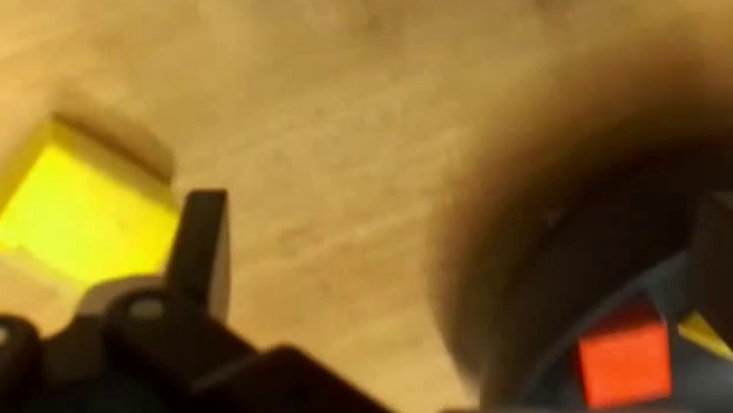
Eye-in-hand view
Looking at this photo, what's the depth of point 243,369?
about 9 centimeters

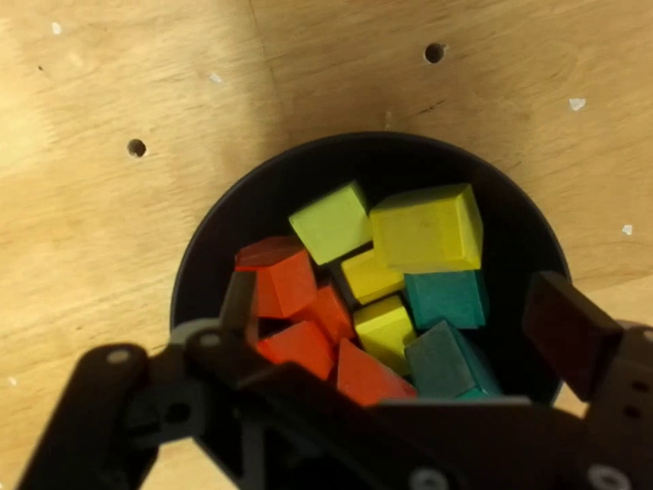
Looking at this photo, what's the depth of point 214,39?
about 25 centimeters

